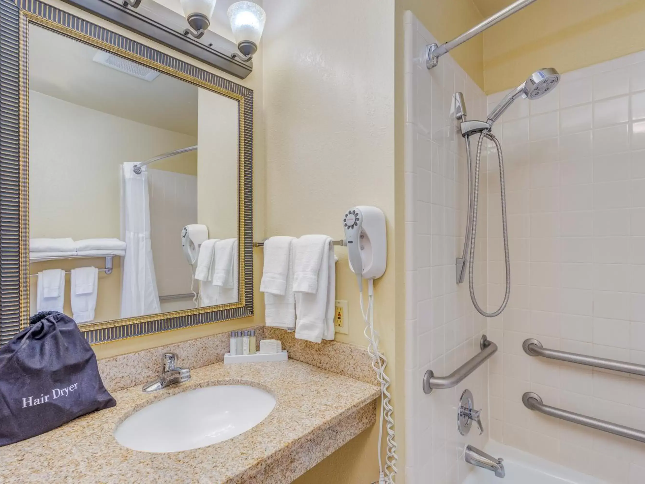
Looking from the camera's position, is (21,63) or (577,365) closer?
(21,63)

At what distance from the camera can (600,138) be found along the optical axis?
4.75ft

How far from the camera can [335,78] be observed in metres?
1.27

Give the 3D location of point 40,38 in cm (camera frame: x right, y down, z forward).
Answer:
(-82, -59, 94)

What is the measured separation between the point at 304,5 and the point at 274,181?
2.41ft

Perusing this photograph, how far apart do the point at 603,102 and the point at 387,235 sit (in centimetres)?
118

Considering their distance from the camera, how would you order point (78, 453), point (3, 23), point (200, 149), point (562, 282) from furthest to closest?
1. point (562, 282)
2. point (200, 149)
3. point (3, 23)
4. point (78, 453)

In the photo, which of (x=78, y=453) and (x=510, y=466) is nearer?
(x=78, y=453)

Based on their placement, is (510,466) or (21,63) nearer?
(21,63)

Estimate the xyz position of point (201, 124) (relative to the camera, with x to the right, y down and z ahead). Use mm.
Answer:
(-488, -474, 1319)

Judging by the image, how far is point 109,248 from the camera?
3.50ft

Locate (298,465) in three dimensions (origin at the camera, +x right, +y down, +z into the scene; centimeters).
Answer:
(-6, 58, 86)

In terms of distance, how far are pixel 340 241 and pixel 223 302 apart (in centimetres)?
57

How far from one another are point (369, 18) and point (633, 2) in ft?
3.70

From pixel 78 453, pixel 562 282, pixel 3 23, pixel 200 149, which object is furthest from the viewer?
pixel 562 282

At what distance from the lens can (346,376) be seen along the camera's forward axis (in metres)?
1.20

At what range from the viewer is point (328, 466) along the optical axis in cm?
128

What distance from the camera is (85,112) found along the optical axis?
3.35ft

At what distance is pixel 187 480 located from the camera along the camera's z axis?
2.14 ft

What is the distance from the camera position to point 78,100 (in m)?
1.01

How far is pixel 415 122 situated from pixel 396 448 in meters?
1.10

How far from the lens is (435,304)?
127 cm

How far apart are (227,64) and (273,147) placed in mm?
381
